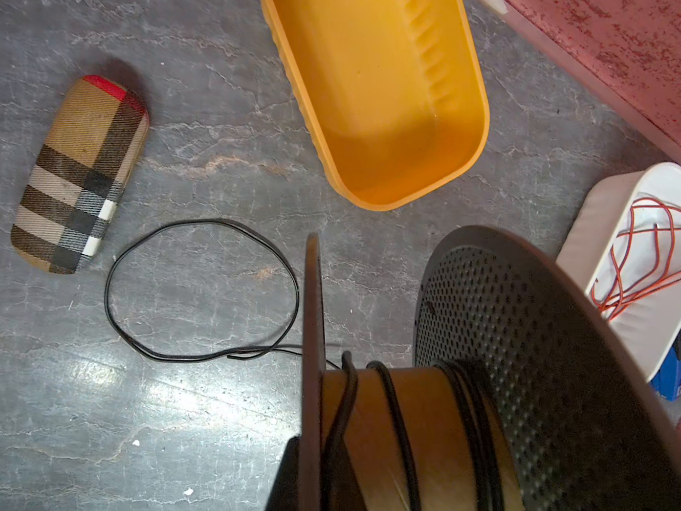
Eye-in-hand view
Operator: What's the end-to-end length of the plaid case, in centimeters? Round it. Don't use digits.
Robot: Sixteen centimetres
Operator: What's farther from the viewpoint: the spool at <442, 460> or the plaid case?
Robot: The plaid case
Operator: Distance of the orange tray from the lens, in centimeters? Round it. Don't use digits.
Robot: Thirty-four centimetres
